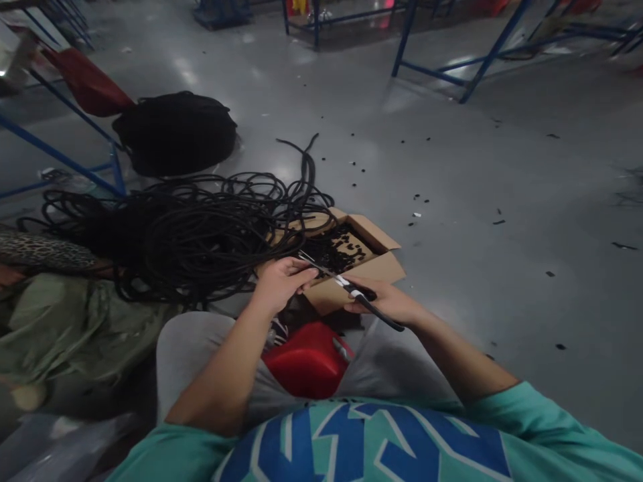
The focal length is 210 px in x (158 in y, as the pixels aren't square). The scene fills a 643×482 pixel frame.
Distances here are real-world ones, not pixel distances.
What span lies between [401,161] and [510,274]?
1030 millimetres

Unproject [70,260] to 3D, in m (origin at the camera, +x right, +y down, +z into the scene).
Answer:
(-0.996, 0.102, 0.777)

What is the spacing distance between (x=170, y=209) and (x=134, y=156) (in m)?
0.788

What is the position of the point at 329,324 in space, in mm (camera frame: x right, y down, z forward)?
(29, 456, 866)

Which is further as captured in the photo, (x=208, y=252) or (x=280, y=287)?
(x=208, y=252)

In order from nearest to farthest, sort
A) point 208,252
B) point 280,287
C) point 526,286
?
point 280,287 < point 208,252 < point 526,286

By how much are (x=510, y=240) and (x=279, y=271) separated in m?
1.338

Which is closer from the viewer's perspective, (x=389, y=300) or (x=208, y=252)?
(x=389, y=300)

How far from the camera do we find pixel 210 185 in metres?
1.365

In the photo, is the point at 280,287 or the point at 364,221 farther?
the point at 364,221

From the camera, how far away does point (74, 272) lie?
0.837 metres

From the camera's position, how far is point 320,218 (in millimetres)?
1049

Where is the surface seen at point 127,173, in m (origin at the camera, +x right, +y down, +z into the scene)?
(-1.369, -0.624, 1.422)

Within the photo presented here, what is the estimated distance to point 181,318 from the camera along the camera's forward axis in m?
0.421

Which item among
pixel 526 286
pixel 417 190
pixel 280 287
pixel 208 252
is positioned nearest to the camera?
pixel 280 287

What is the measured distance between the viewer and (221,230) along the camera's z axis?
36.13 inches

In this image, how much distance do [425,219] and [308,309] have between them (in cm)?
85.9

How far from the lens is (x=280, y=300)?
0.277 m

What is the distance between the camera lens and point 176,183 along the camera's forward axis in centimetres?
140.5

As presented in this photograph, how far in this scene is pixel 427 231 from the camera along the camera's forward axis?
113.7 centimetres

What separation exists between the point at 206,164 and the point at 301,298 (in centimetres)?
136.9

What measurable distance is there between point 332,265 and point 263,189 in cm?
76.3

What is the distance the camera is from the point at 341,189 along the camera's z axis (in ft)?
4.218
